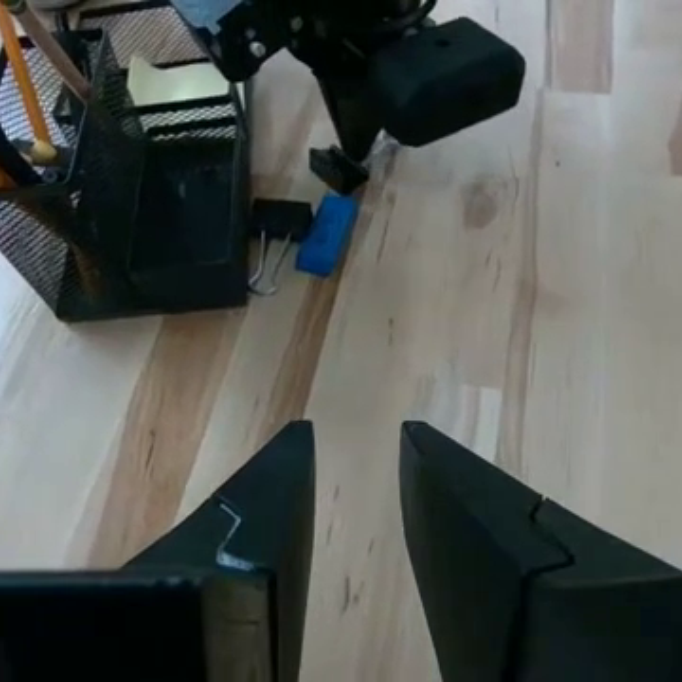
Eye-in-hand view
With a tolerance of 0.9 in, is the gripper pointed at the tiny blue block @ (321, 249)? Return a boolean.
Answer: true
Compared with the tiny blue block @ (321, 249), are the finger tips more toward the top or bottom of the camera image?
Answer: bottom
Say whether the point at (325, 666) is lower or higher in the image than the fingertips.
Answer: lower
